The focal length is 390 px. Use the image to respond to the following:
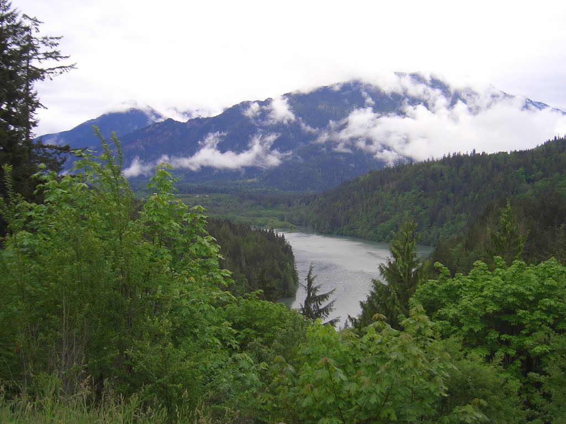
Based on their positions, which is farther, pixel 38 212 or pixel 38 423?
pixel 38 212

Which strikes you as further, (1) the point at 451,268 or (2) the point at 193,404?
(1) the point at 451,268

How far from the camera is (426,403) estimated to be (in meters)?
5.39

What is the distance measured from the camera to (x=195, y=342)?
6.59 meters

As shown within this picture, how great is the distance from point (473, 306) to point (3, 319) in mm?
13297

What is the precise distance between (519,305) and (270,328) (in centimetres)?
869

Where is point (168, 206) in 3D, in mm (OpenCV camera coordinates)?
(-2322, -118, 7887)

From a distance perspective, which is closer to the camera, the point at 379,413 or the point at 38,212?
the point at 379,413

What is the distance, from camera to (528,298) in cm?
1267

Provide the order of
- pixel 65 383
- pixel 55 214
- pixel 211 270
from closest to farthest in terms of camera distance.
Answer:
pixel 65 383
pixel 55 214
pixel 211 270

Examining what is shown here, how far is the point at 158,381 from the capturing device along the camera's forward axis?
4805mm

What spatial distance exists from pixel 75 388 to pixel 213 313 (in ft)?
10.4

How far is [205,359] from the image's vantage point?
590cm

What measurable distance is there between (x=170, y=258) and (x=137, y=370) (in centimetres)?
203

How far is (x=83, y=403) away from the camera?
4.60m

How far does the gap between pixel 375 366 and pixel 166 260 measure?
12.1 ft

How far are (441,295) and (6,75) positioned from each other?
17275mm

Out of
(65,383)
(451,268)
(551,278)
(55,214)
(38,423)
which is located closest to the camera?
(38,423)

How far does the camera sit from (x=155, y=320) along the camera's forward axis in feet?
17.3

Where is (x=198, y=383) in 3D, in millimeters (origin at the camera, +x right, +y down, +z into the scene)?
(-1131, 2302, 5199)

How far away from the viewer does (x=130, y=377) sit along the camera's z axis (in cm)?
525

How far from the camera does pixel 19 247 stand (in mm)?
5906

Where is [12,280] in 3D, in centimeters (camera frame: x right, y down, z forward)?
(-355, 91, 510)
